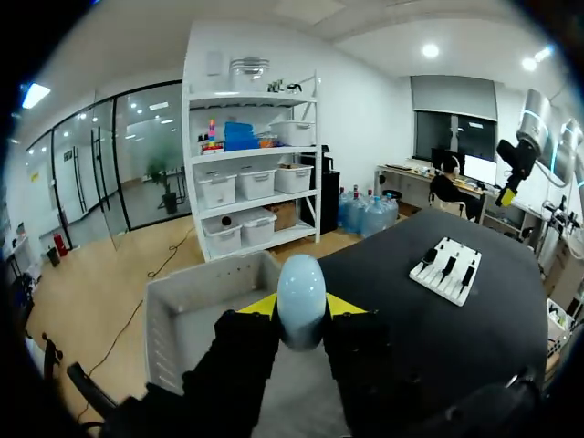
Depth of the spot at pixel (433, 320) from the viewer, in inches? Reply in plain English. The distance from the camera to the spot at pixel (433, 320) is 10.0 in.
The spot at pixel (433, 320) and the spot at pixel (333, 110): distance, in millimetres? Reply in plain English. The estimated distance from the spot at pixel (333, 110) to the spot at pixel (433, 320) is 2442 mm.
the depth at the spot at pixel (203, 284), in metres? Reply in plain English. The spot at pixel (203, 284) has a depth from the camera of 0.305 m.
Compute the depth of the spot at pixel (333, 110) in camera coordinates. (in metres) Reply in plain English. Along the camera's viewing axis, the spot at pixel (333, 110) is 2.103 m out.
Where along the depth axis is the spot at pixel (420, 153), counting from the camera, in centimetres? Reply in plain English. The depth of the spot at pixel (420, 153) is 282.6 cm.
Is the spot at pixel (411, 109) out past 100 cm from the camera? Yes.
